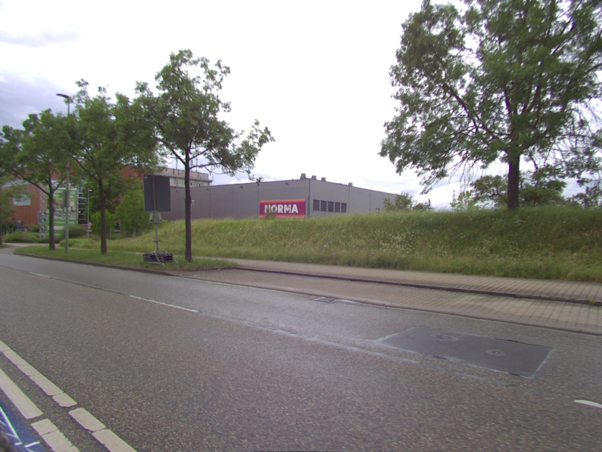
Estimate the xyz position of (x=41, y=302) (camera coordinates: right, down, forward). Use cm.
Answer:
(-598, 170, 862)

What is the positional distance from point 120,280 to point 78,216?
56.4 meters

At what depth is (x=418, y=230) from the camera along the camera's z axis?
59.3 ft

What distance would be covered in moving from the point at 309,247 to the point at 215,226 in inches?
490

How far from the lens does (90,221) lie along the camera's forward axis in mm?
60630

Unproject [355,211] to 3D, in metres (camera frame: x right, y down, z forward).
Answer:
(3.39, -0.87, 23.13)

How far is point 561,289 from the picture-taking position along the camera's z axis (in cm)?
927

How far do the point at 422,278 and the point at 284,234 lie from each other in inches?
510

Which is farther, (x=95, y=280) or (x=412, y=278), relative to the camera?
(x=95, y=280)

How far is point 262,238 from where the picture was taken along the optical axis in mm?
23936

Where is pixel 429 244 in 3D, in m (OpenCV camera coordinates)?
(5.61, 0.77, 16.34)

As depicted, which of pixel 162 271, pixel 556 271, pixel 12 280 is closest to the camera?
pixel 556 271

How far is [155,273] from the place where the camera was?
49.1 feet

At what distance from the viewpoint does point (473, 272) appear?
12339 millimetres

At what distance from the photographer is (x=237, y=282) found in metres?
12.7

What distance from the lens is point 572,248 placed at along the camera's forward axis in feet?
42.6

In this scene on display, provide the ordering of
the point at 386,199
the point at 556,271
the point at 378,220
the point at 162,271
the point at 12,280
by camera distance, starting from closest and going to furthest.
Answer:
the point at 556,271 < the point at 12,280 < the point at 162,271 < the point at 378,220 < the point at 386,199

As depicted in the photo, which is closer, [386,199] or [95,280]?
[95,280]

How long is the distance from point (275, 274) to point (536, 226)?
10.4m

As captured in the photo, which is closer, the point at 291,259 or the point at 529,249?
the point at 529,249

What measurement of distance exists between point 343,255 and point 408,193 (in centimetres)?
3914

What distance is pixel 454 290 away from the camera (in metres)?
9.75

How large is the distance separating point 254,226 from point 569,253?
61.7 ft
